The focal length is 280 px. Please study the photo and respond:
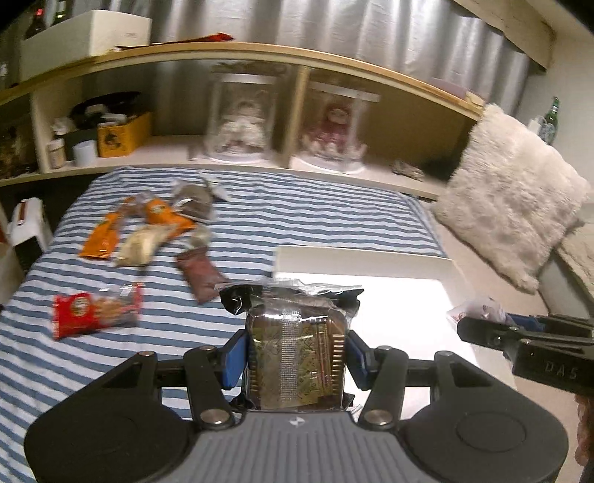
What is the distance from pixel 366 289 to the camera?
427 mm

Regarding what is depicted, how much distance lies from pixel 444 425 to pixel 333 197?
57.1 cm

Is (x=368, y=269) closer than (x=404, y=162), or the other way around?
(x=368, y=269)

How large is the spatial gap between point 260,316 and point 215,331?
0.700 feet

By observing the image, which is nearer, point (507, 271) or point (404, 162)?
point (507, 271)

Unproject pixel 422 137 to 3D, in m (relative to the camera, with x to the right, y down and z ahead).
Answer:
(0.447, -0.472, 0.827)

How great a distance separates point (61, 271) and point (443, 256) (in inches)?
27.30

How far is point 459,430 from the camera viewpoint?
49mm

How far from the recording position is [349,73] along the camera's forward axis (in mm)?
473

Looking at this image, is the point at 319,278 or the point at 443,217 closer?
the point at 319,278

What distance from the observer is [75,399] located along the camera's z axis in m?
0.053

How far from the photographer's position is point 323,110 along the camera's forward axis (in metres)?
0.635

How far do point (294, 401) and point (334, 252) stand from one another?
0.306 m

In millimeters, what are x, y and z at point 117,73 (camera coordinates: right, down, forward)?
(-590, -653, 591)

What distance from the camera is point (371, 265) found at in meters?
0.435

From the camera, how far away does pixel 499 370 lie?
310 mm

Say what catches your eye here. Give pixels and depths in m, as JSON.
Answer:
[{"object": "red packet", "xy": [93, 312], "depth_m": 0.267}, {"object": "pale bag", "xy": [143, 245], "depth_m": 0.342}, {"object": "striped bedcover", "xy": [316, 208], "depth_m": 0.544}, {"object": "brown pouch", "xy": [201, 275], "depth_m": 0.366}]

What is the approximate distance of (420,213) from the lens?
62.0cm
